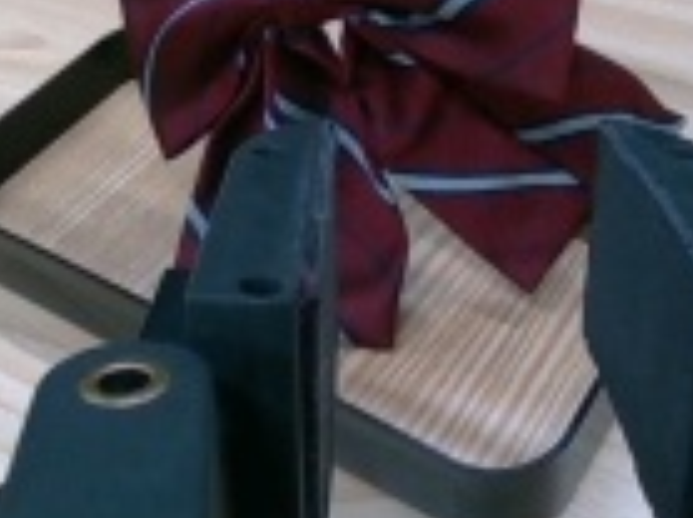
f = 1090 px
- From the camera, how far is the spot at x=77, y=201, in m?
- Approximately 0.330m.
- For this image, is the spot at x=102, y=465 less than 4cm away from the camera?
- No.
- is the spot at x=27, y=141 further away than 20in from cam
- No.
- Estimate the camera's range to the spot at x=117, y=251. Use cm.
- Somewhere near 31.4cm.
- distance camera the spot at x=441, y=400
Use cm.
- Looks like 26.7cm.
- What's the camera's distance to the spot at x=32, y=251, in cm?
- 28.8cm from the camera.
